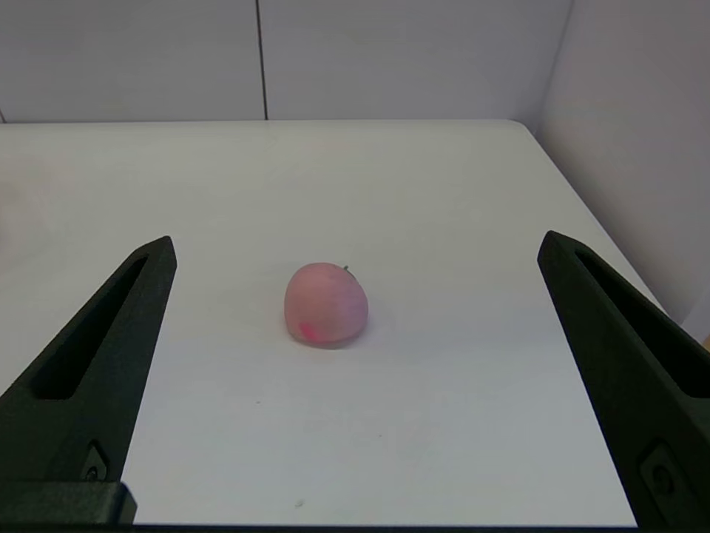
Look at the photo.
[INFO] depth reading for the peach: 33.5 cm
[INFO] d(the spot at (323, 231), the spot at (48, 115)): 49.0 cm
[INFO] camera-to-spot at (329, 422) distance: 30.3 cm
